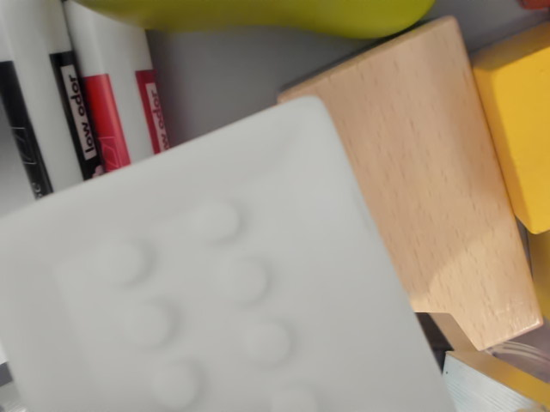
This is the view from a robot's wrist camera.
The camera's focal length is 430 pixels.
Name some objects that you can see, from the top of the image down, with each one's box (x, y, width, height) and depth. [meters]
red dry erase marker: [64, 0, 105, 171], 0.105 m
wooden block: [279, 17, 262, 332], 0.103 m
yellow block: [474, 23, 76, 210], 0.093 m

